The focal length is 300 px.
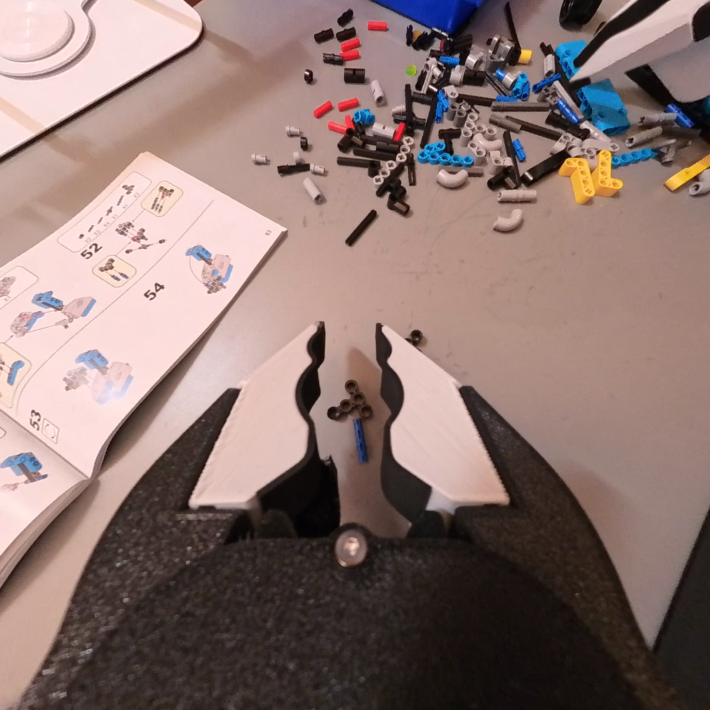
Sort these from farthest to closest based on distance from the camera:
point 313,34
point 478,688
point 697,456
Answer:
1. point 313,34
2. point 697,456
3. point 478,688

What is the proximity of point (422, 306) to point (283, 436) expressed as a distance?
0.138 meters

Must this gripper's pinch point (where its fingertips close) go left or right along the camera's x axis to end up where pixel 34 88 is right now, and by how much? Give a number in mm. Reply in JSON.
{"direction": "left", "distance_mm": 245}

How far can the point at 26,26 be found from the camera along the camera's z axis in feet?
0.769

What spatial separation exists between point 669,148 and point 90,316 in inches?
15.69

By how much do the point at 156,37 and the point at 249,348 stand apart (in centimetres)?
27.9

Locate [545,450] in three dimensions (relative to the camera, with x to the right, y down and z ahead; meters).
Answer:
(0.107, 0.054, 0.167)

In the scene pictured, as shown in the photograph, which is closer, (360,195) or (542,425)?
(542,425)

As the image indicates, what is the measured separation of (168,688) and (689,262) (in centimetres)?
30.9

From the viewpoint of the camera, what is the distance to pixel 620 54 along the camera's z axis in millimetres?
181

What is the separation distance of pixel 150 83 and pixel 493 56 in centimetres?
27.0

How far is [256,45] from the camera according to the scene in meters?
0.245

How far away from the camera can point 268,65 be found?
0.240 m

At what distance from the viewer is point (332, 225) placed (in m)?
0.204

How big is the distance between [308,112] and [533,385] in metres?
0.254

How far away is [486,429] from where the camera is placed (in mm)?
80

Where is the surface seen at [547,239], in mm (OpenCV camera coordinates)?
(130, -78, 201)

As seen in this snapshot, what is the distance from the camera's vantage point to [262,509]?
6.3 centimetres

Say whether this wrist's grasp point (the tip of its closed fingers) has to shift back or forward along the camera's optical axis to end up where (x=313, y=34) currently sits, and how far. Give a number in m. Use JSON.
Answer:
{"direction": "forward", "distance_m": 0.096}

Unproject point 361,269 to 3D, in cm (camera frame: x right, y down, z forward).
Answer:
(0.4, -5.6, 19.6)

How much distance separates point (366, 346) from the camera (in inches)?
7.19

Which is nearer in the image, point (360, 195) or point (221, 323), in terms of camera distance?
point (221, 323)

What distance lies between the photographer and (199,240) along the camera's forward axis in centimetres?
19.9

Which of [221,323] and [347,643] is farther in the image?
[221,323]

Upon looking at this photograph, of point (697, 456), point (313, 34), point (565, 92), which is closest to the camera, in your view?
point (697, 456)

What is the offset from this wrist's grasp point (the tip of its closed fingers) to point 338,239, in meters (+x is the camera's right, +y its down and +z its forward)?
(-0.011, -0.063, 0.048)

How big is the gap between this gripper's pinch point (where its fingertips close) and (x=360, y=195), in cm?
11.4
